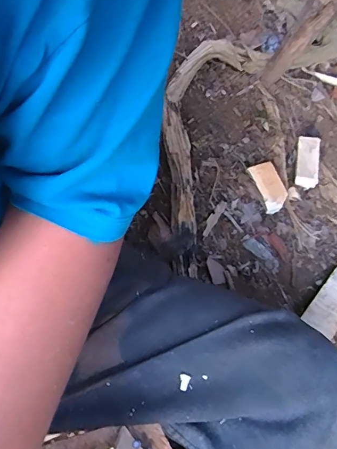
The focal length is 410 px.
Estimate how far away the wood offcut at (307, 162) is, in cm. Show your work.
Endpoints: (310, 136), (306, 189)
True span ≈ 9.6 cm
Apparent span = √((310 − 306)² + (189 − 136)²) = 53 px
Distance = focal length × true span / apparent span = 410 × 9.6 / 53 = 74.3 cm
